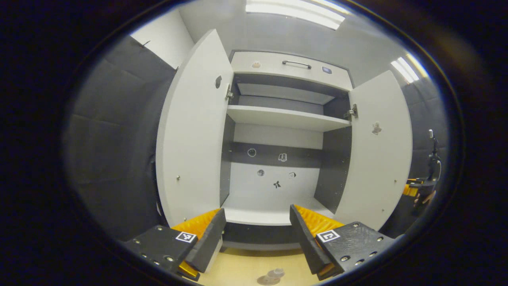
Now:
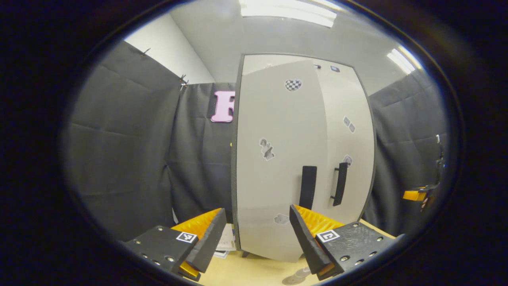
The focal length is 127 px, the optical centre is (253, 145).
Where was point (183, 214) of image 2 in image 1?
hidden
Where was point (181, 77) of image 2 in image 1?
[176, 69]
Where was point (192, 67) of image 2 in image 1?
[188, 59]
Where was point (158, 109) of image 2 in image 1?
[149, 99]
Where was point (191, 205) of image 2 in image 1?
hidden
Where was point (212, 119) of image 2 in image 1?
hidden
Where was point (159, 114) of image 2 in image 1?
[150, 105]
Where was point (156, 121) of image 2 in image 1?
[147, 111]
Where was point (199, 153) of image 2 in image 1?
hidden
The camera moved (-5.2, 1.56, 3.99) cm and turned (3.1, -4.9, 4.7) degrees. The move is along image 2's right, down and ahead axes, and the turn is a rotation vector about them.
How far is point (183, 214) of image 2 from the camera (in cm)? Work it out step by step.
Match in image 1: hidden, so can't triangulate
Depth by eye ~ 77.6 cm
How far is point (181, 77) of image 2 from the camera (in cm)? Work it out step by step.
Match in image 1: (176, 69)
Lens distortion: too large to triangulate
Depth by eye ~ 100.9 cm
